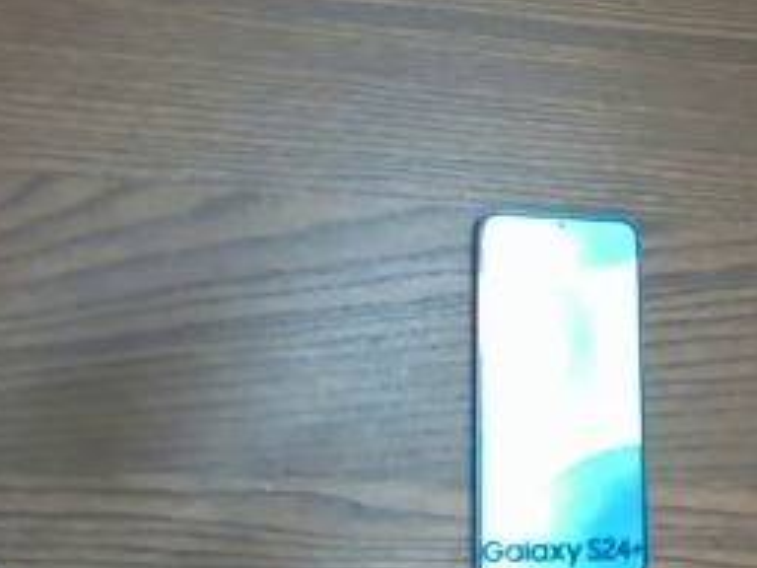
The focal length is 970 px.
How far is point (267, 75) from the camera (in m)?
0.421
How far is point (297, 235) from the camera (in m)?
0.411
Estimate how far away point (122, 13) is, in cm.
41.2
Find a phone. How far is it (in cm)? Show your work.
Location: (557, 261)
Endpoints: (477, 399), (643, 399)
Size in the image = 643 − 477 = 166 px
Actual size ≈ 7.4 cm
Distance = focal length × actual size / size in the image = 970 × 7.4 / 166 = 43.2 cm
